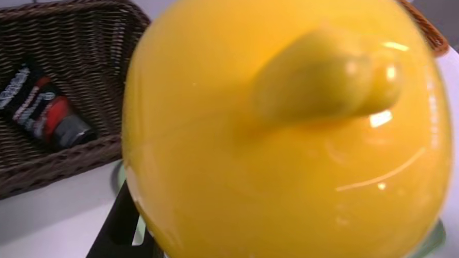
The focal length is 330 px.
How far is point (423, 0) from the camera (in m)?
0.791
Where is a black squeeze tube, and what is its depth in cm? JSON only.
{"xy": [30, 101], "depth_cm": 35.8}
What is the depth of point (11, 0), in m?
0.344
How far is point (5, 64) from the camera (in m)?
0.373
